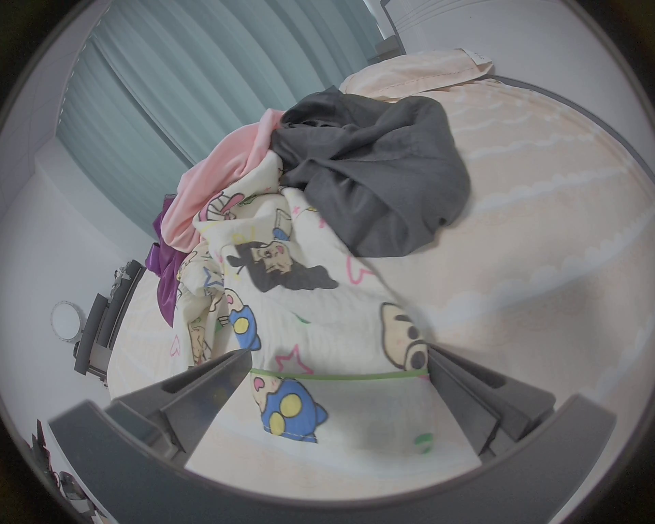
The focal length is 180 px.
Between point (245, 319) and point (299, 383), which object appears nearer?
point (299, 383)

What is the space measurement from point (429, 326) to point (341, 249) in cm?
7.2

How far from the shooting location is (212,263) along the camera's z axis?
0.464 ft

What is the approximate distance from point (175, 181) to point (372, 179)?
6.821 feet

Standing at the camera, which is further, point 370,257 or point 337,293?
point 370,257

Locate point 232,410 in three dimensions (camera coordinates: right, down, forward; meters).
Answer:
(-0.077, 0.121, 0.107)

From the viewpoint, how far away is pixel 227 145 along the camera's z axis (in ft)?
0.486

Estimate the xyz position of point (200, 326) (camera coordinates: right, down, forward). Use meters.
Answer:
(-0.120, 0.061, 0.141)

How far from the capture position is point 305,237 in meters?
0.130

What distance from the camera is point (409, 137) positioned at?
104 mm

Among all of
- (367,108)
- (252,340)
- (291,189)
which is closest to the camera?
(252,340)

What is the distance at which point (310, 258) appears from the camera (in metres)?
0.125

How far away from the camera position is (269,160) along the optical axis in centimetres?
15.6

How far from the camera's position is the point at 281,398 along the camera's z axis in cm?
8.7

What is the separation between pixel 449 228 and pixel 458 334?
0.249 ft

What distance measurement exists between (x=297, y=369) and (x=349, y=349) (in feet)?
0.109

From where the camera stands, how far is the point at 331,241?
0.121m

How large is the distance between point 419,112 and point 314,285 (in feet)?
0.547

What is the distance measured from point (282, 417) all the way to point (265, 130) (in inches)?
9.90

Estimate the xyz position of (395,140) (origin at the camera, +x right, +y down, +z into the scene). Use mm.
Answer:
(51, -91, 110)

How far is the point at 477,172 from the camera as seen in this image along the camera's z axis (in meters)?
0.126

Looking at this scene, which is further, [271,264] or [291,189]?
[291,189]

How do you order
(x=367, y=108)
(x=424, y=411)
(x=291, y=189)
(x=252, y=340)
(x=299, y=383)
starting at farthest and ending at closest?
(x=367, y=108) > (x=291, y=189) > (x=252, y=340) > (x=299, y=383) > (x=424, y=411)
